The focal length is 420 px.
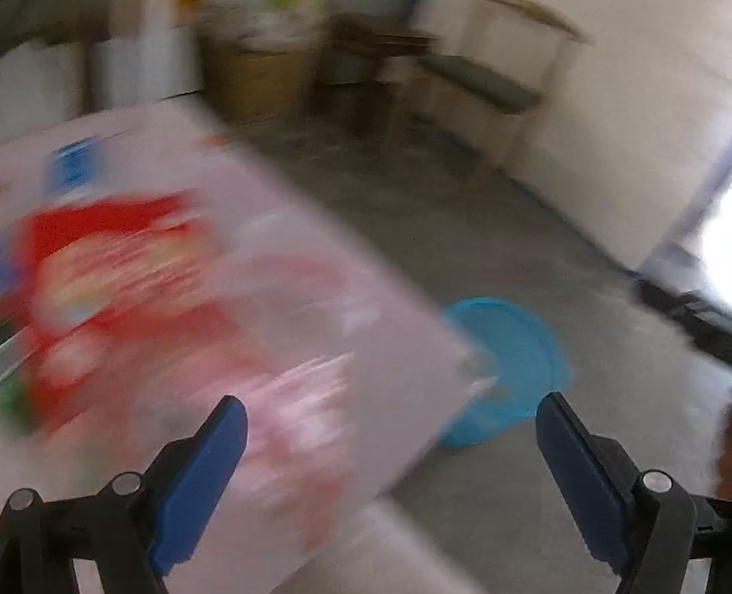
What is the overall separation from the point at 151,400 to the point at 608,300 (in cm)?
138.2

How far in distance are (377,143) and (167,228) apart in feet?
4.611

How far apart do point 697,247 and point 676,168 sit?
0.888m

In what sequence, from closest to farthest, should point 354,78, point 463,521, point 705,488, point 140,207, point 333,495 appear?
point 333,495, point 140,207, point 463,521, point 705,488, point 354,78

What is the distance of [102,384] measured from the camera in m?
0.184

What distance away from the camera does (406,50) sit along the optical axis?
1271mm

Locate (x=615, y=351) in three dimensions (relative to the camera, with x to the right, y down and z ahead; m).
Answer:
(0.737, 0.166, 1.060)

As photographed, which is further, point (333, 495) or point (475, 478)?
point (475, 478)

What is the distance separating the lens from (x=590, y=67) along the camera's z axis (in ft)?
3.823

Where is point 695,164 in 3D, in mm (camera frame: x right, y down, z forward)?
(1120, -455, 1027)

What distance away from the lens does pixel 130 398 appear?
0.611 feet

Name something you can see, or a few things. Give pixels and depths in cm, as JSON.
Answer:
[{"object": "basket", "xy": [516, 349], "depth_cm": 79.1}, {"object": "red snack packet", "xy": [109, 281], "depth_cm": 21.4}, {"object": "pink-clothed table", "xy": [324, 335], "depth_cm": 31.2}]

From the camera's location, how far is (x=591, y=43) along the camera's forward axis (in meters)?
1.120

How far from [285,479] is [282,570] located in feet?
0.189

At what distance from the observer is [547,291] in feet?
3.843

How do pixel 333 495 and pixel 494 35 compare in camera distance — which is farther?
pixel 494 35

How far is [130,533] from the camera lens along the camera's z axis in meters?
0.059

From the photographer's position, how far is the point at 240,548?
7.74 inches
